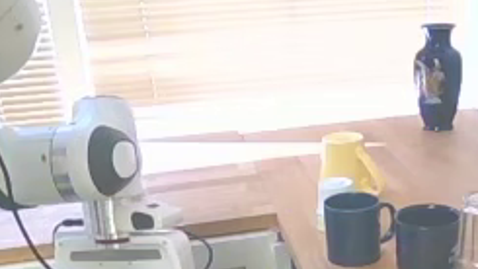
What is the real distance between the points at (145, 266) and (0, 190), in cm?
20.4
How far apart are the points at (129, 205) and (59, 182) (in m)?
0.119
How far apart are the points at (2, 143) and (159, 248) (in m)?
0.230
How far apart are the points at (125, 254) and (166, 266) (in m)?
0.064
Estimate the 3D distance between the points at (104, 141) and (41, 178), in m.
0.085
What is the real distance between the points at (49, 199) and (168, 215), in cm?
15.2
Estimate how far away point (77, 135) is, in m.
0.901
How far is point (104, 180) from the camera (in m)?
0.909
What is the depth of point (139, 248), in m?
1.020
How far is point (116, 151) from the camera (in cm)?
92.4
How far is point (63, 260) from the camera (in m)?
1.058
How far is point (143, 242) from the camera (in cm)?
101.1
